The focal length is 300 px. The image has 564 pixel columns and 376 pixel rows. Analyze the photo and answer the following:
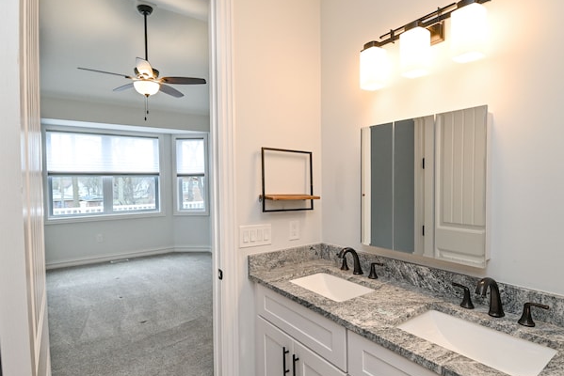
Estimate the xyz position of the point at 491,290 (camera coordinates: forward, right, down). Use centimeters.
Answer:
(110, 77, 38)

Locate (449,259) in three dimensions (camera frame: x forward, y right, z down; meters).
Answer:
(1.29, 0.73, 0.31)

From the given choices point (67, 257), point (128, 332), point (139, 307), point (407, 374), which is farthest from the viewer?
point (67, 257)

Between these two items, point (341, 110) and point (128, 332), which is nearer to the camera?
point (341, 110)

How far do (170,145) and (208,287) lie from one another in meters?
3.07

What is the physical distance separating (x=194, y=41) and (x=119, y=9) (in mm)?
719

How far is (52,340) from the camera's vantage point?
8.29ft

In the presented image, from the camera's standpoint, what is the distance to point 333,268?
173 centimetres

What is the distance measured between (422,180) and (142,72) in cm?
264

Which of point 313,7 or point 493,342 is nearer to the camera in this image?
point 493,342

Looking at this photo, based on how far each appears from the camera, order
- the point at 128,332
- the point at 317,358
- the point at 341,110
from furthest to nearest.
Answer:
the point at 128,332 → the point at 341,110 → the point at 317,358

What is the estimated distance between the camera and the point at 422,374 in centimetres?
86

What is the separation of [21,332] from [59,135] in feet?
17.6

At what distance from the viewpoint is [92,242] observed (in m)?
5.15

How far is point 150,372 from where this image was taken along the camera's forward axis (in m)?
2.13

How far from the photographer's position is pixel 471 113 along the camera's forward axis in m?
1.21

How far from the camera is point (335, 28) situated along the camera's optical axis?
72.2 inches

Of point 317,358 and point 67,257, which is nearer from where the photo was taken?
point 317,358

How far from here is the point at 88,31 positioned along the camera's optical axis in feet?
9.30

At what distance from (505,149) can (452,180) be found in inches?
8.6

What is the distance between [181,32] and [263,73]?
67.2 inches

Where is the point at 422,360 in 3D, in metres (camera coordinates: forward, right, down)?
(0.84, 0.40, 0.49)

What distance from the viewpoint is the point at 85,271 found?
4669 millimetres
